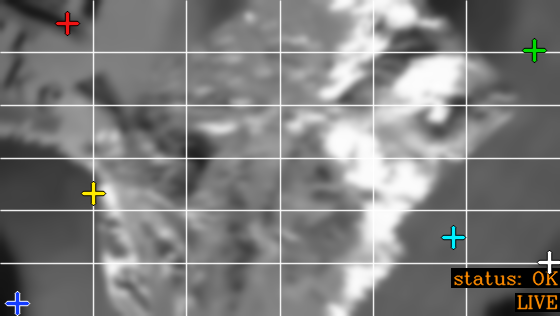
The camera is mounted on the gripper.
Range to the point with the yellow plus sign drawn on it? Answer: 9.8 cm
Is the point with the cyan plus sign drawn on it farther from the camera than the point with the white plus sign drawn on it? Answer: no
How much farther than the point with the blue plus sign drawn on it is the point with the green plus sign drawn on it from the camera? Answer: 4.9 cm
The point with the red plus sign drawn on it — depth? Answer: 7.2 cm
